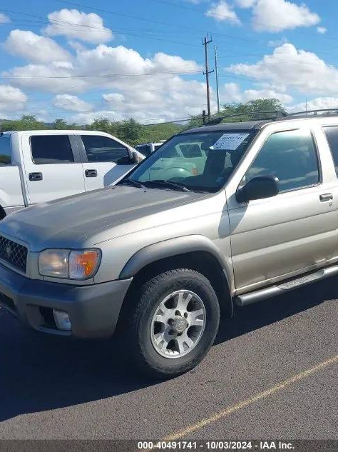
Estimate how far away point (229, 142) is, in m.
4.398
